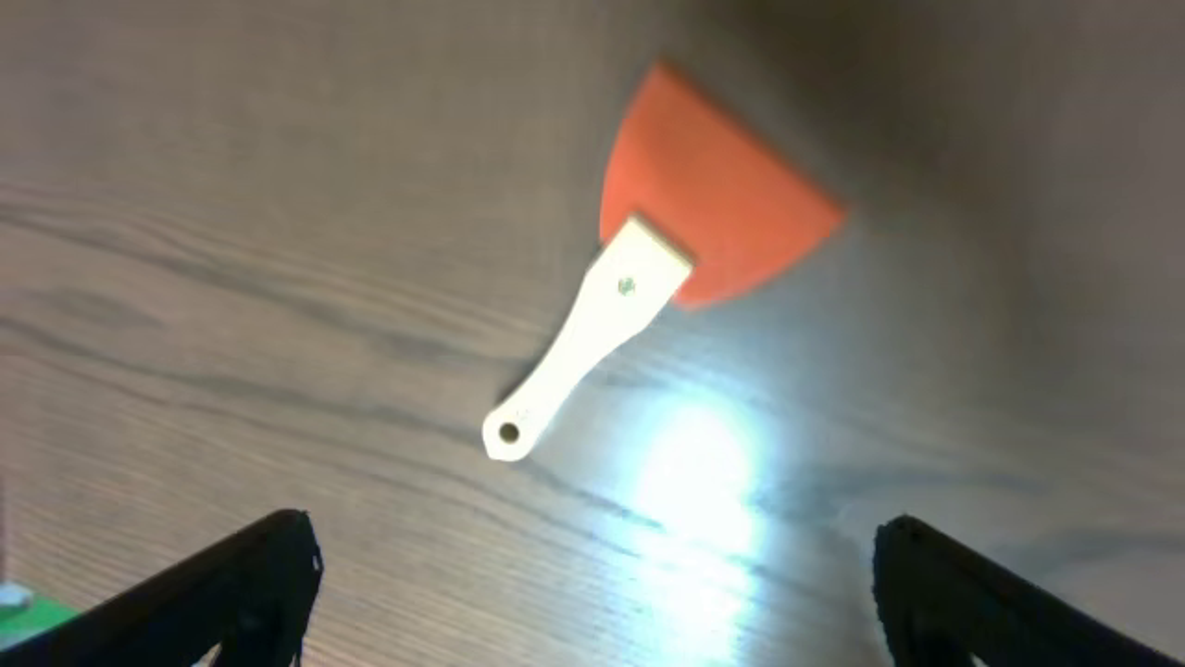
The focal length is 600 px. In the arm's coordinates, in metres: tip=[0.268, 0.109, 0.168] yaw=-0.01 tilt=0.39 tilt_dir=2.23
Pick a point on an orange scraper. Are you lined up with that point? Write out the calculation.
Orange scraper: pixel (717, 215)
Spot straight below the gripper: (696, 352)
Gap right in the picture: about 0.007 m
Gap up in the picture: about 0.058 m
Picture right, in the arm's axes = (cos(yaw), sin(yaw)) = (cos(-0.01), sin(-0.01)) = (1.000, -0.010)
Picture up, in the arm's axes = (-sin(yaw), cos(yaw)) = (0.010, 1.000)
Move = gap right * picture right + gap up * picture up = 0.007 * (1.000, -0.010) + 0.058 * (0.010, 1.000) = (0.008, 0.058) m
New position = tip + move = (0.268, 0.109) + (0.008, 0.058) = (0.276, 0.167) m
Distance to move = sqrt(0.008^2 + 0.058^2) = 0.059 m
Lined up (within 0.02 m)? 0.059 >= 0.02, so no
